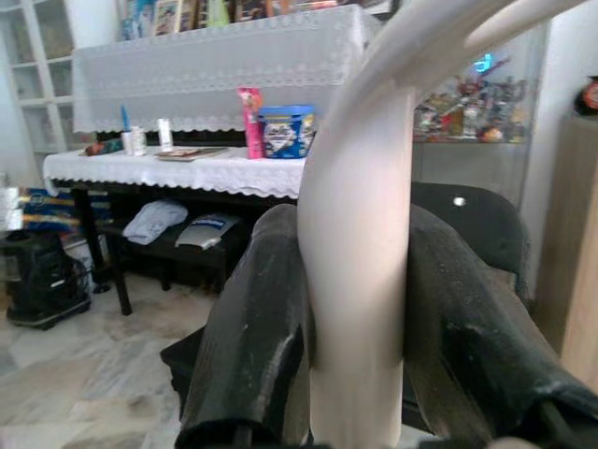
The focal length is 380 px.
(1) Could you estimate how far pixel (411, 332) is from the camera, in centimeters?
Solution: 7.3cm.
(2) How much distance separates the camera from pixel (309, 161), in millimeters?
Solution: 70mm.
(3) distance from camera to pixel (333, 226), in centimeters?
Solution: 6.6cm.
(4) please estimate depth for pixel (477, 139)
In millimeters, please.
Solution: 1269mm.
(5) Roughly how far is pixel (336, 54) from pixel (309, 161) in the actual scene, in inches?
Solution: 50.8in.
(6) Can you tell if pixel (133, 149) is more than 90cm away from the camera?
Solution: Yep.
